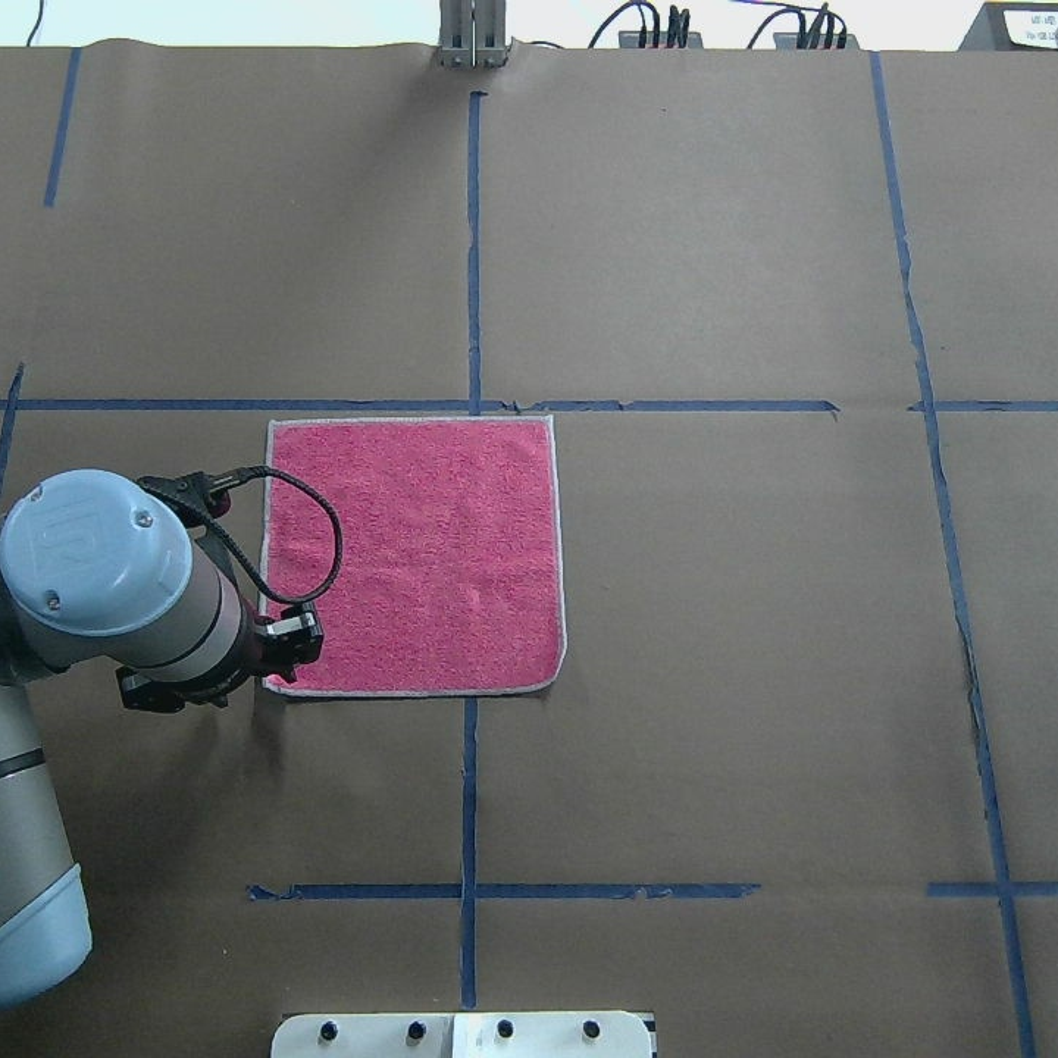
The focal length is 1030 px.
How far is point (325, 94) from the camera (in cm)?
102.1
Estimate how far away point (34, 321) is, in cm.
92.4
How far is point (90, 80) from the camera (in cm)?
101.8
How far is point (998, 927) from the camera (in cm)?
75.2
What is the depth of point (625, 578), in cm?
84.3
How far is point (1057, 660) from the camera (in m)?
0.820
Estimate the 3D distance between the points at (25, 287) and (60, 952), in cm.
64.9
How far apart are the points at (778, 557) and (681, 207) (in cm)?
35.5
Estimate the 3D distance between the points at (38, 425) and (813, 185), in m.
0.744
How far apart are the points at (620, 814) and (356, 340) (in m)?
0.467
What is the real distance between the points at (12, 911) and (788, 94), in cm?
96.6
